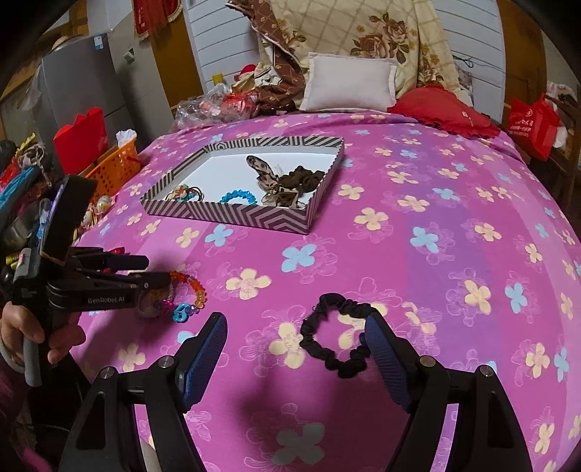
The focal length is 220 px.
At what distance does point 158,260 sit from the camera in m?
0.272

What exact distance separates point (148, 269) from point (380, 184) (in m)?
0.357

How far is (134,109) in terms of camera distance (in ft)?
3.895

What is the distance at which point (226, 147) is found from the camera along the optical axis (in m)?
0.456

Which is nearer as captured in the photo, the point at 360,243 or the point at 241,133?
the point at 360,243

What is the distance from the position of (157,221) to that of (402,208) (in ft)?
1.282

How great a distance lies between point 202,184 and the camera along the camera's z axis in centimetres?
39.2

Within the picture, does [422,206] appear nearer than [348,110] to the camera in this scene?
Yes

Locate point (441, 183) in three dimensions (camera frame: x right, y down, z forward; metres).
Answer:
(0.243, -0.122, 0.294)

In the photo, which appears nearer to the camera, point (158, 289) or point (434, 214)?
point (158, 289)

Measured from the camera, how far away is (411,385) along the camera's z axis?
6.3cm

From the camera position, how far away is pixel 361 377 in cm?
14.6

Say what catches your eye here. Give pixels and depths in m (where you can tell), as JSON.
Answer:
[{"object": "pink flowered bedspread", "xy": [399, 254], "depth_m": 0.216}, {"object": "black scrunchie", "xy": [307, 336], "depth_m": 0.170}, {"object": "orange basket", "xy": [116, 171], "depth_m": 0.514}, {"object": "bead bracelet", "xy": [193, 287]}, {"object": "red bag", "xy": [530, 120]}]

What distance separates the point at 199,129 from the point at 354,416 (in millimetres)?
1060

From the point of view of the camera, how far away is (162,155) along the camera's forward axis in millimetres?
635

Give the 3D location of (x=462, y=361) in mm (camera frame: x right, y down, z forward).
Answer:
(142, 86, 131)

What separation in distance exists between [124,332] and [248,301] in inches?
6.47

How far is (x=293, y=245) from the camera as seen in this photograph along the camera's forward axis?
0.249 meters
